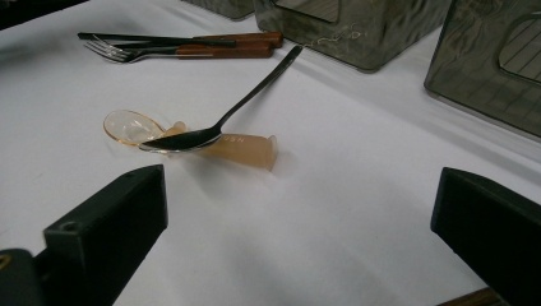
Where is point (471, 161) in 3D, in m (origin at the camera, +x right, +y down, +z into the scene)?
(0.112, 0.005, 0.154)

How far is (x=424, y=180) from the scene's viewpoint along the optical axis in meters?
0.150

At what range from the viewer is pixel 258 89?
0.721 feet

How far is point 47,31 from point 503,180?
0.545 meters

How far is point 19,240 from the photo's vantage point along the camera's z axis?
0.533 ft

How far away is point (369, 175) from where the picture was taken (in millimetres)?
158

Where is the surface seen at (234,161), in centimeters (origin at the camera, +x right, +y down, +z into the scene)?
(-2.3, 0.5, 17.8)

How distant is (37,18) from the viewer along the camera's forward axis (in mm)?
447

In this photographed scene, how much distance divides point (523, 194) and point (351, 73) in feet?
0.442

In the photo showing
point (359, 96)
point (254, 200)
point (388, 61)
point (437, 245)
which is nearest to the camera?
point (437, 245)

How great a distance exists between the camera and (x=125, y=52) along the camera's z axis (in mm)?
298

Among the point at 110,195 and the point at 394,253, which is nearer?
the point at 110,195

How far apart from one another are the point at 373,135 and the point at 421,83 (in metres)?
0.066

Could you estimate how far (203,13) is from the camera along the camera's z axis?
352 millimetres

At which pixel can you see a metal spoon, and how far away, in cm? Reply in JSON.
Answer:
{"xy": [245, 98], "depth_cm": 21.1}

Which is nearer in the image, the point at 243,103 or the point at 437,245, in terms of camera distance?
the point at 437,245

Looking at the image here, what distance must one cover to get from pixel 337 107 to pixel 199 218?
0.392 ft

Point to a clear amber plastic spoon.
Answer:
(244, 151)

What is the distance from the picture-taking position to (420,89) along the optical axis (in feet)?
0.649
